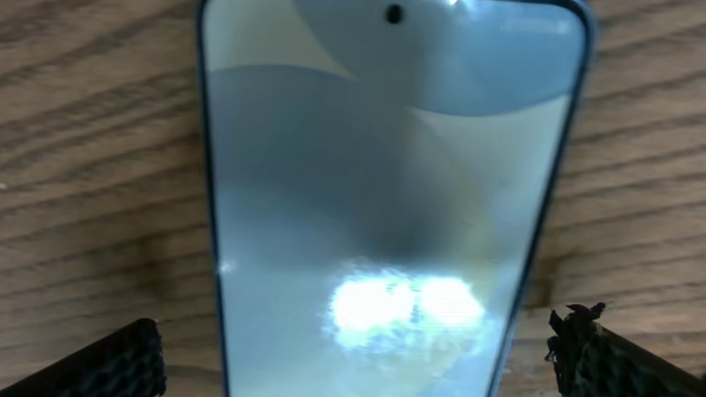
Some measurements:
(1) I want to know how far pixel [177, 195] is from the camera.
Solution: around 9.4 cm
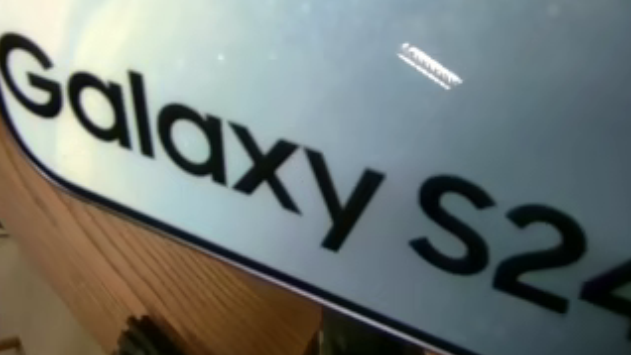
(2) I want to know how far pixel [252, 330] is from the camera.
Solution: around 51.2 cm
